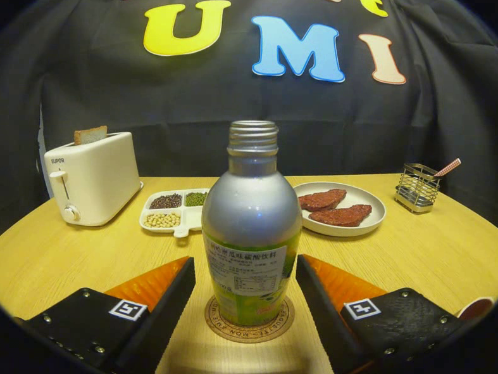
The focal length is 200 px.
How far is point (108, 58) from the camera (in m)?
0.48
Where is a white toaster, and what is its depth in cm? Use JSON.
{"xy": [97, 184], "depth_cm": 28.6}
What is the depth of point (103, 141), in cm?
30.8
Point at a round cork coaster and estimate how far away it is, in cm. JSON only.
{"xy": [280, 324], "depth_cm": 13.7}
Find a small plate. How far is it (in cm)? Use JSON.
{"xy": [358, 196], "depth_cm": 41.3}
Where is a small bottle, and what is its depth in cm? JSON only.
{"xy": [251, 209], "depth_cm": 9.8}
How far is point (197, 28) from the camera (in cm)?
50.4
